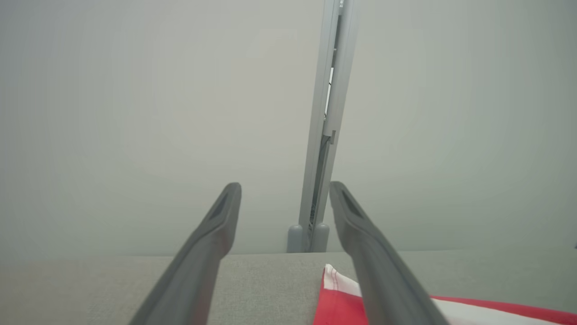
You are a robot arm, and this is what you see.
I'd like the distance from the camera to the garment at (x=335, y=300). 23.2 cm.
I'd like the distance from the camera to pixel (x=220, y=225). 7.8 cm.
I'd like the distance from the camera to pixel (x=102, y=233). 54.8 cm.
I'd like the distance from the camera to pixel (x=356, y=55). 45.6 cm.
